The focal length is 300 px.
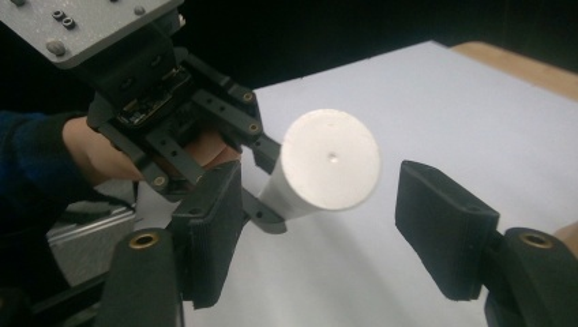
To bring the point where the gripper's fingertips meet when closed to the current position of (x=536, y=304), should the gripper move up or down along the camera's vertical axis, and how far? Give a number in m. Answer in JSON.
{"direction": "down", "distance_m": 0.017}

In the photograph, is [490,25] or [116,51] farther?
[490,25]

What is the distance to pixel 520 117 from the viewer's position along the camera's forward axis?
0.331 m

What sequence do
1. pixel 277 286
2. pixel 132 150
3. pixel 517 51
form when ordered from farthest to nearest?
pixel 517 51 > pixel 277 286 > pixel 132 150

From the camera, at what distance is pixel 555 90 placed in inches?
15.37

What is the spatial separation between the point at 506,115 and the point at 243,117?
32.2cm

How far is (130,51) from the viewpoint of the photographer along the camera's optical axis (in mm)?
151

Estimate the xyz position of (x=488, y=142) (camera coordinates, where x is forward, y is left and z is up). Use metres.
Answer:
(0.307, -0.208, 0.022)

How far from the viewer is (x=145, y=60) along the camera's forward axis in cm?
16.0

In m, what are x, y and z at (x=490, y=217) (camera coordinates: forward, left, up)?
(0.067, -0.046, -0.012)

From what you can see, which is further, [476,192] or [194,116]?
[476,192]

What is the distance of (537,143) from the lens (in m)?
0.297

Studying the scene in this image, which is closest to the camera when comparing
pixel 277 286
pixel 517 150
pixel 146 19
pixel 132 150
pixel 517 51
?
pixel 146 19

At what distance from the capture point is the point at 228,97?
18.3 cm

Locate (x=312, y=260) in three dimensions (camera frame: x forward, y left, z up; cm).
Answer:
(22.9, -1.8, -7.5)

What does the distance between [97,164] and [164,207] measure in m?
0.076

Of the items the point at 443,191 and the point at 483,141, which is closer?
the point at 443,191

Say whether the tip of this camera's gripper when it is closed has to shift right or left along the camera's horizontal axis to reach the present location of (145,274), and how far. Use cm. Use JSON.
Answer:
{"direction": "left", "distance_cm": 3.5}

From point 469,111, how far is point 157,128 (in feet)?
1.134

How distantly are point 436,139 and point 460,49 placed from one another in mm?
302

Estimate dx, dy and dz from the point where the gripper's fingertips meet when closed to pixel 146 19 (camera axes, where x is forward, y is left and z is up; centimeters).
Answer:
(2.5, 7.5, 7.4)

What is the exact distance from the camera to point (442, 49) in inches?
19.29

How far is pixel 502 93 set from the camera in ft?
1.222

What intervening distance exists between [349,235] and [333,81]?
28.2 cm

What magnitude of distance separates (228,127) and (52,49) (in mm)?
87

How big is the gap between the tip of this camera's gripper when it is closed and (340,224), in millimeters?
151

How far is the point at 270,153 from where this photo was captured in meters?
0.165
